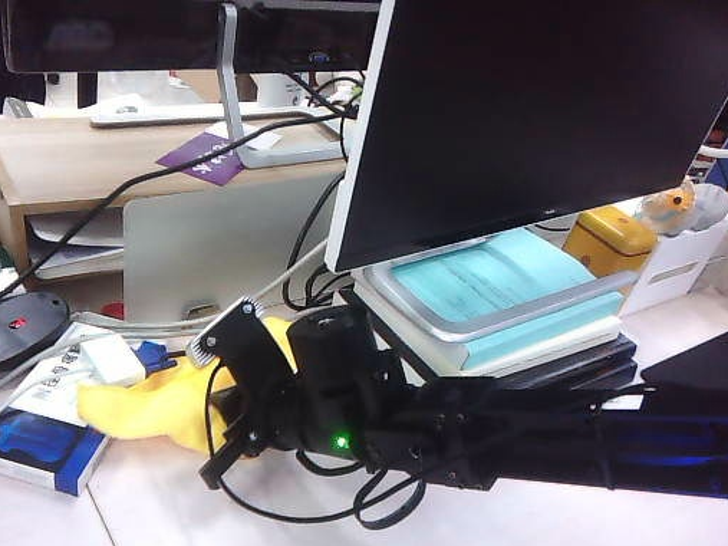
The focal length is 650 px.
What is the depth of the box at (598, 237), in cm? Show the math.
Physical size ~ 9.4 cm
Edge pixels: (575, 223), (643, 264)
Size in the image = sqrt((643 - 575)**2 + (264 - 223)**2) = 79 px
Depth = focal length * physical size / size in the image = 650 * 9.4 / 79 = 77.3 cm
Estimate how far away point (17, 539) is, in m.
0.503
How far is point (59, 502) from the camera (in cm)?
53.4
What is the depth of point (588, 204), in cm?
68.9
